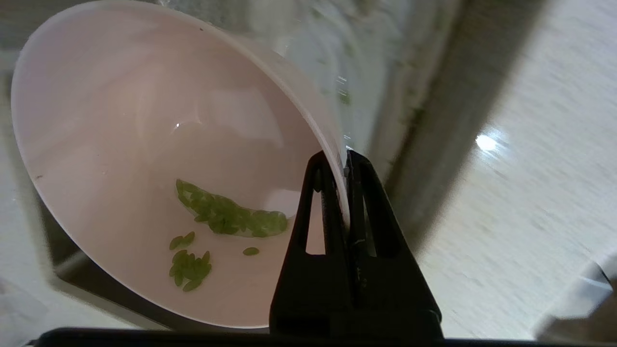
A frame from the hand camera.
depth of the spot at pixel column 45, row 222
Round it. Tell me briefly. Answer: Looks like 0.36 meters.
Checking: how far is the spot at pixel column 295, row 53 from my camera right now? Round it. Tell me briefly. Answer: 0.39 meters or so.
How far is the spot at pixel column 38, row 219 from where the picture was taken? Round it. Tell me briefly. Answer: Close to 0.36 meters.
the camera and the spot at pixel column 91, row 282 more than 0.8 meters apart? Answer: no
